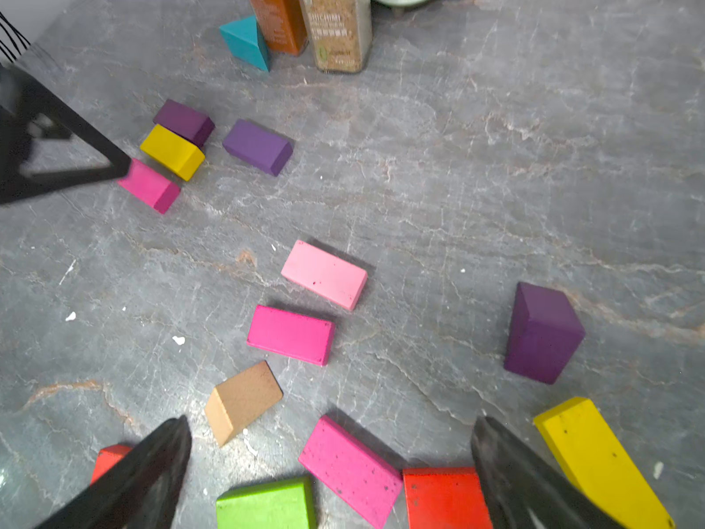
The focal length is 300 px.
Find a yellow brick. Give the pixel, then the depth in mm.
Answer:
[599,463], 172 mm

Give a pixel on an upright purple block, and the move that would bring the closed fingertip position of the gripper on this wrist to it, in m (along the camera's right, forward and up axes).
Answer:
[541,331], offset (0.117, 0.088, 0.013)

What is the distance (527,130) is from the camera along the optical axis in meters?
0.249

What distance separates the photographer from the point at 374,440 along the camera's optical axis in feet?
0.651

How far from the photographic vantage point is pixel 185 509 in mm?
199

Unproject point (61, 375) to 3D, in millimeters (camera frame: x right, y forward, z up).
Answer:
(-252, 236, -89)

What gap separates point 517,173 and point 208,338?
10.73 inches

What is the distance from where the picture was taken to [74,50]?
362 mm

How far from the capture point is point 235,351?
0.226 meters

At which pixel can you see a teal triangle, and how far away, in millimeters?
(246, 41), 283 millimeters

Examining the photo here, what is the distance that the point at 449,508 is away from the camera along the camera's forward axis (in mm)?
172

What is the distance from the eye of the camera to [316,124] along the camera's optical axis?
27.8 cm

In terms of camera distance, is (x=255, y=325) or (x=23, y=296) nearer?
(x=255, y=325)

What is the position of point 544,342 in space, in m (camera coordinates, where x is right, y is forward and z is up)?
(0.113, 0.185, -0.043)

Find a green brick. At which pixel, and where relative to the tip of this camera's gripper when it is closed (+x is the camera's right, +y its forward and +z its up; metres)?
(267, 503), offset (-0.047, 0.086, -0.089)

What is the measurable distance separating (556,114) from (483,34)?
10.1cm

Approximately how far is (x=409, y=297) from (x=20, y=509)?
1.101 ft

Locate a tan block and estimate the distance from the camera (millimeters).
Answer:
(244, 401), 195 millimeters

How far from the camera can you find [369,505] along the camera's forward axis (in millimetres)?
176

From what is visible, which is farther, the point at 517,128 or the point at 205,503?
the point at 517,128

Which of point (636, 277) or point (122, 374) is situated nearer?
point (636, 277)

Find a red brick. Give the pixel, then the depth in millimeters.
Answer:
(442, 497), 174 millimeters

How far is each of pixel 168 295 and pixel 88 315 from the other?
8.1 cm
